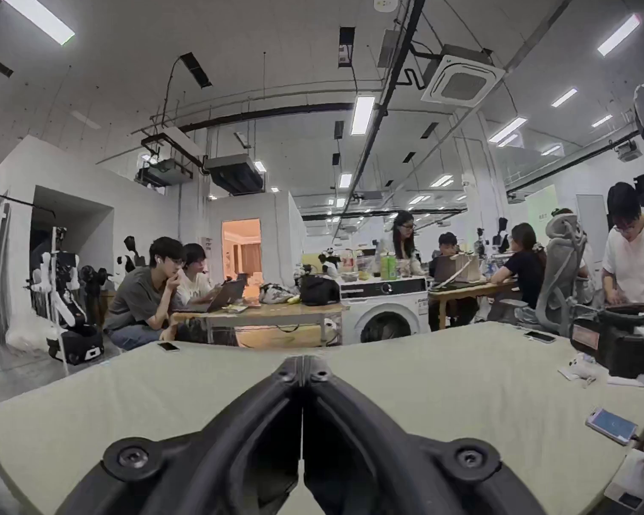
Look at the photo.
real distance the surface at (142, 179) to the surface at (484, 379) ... 6.9 m.
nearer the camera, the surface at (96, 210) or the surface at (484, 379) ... The surface at (484, 379).
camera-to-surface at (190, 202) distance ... 5.8 m.
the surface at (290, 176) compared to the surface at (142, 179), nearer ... The surface at (142, 179).
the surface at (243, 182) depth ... 5.7 m.
